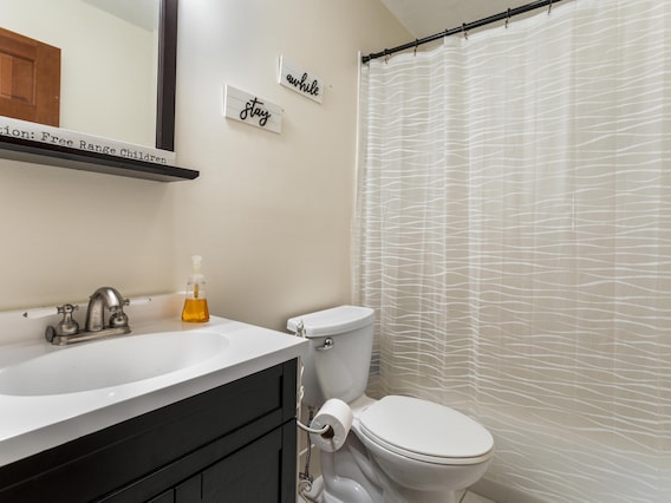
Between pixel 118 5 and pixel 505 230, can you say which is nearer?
pixel 118 5

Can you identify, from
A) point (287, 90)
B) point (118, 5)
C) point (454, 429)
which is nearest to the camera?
point (118, 5)

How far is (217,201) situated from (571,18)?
149cm

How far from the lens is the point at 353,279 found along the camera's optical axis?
1.81m

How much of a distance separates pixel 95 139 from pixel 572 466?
1.93 meters

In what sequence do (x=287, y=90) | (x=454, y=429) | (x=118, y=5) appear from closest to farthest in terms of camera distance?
(x=118, y=5), (x=454, y=429), (x=287, y=90)

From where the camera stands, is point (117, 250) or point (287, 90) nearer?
point (117, 250)

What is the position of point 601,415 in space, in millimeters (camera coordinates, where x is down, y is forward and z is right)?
(611, 1278, 996)

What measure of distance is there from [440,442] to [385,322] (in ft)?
2.22

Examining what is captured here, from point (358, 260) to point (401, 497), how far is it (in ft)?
3.32

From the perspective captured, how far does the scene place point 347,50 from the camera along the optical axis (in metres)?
1.74

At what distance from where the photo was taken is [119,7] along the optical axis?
37.8 inches

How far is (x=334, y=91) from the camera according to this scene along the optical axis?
1.67 meters

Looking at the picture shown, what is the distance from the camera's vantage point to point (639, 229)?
3.94 feet

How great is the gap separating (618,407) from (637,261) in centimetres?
54

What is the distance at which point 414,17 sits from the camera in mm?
2075

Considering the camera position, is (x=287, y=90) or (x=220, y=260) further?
(x=287, y=90)

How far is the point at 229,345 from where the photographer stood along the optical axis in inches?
32.8

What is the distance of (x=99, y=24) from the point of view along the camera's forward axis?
928 millimetres

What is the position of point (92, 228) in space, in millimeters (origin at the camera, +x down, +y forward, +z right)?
(-61, 930, -640)

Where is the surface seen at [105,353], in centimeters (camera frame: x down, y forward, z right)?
(24, 83, -54)

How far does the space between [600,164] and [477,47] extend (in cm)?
71

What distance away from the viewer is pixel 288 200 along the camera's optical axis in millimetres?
1446
